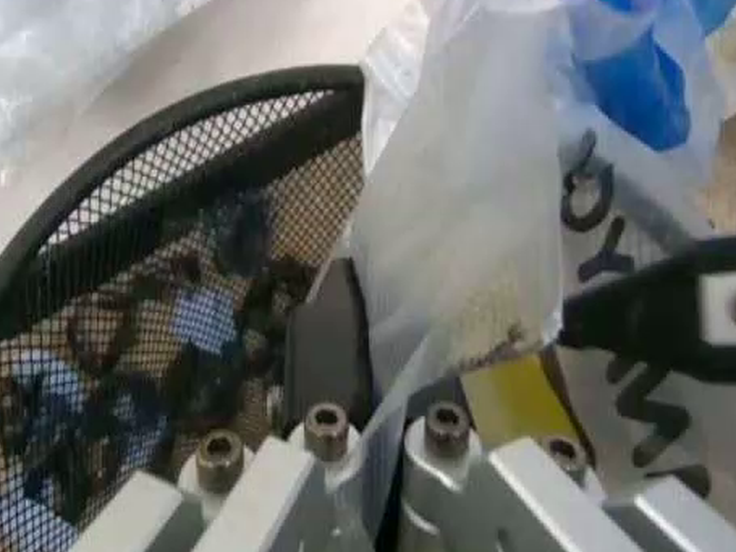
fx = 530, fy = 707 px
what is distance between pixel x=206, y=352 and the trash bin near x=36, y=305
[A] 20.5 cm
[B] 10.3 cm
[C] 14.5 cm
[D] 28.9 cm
C
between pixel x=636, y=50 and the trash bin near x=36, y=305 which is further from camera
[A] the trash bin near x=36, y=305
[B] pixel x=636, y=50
A
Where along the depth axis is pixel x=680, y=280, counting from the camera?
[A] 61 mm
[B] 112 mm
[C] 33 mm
B
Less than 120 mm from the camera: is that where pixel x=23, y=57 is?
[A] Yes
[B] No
B
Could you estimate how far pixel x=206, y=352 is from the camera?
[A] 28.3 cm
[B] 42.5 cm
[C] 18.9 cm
B
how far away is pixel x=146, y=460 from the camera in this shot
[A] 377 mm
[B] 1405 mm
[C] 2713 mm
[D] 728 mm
A
